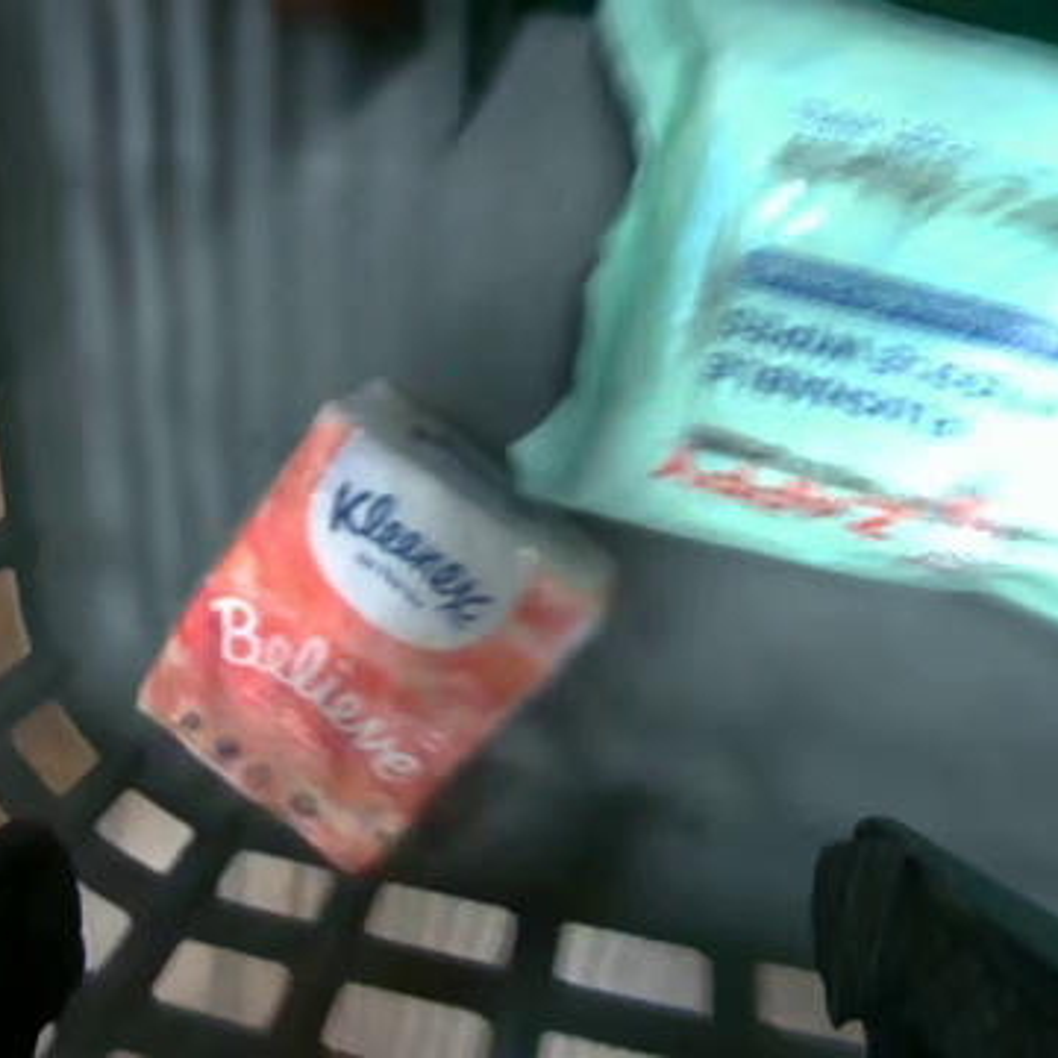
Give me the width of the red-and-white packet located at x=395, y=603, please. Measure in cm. 5.4 cm
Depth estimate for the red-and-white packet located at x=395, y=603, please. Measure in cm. 15.9 cm
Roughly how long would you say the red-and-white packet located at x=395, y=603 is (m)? 0.077 m
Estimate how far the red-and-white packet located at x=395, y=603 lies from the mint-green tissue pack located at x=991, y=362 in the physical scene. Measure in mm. 96 mm
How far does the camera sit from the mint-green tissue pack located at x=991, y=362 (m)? 0.132 m
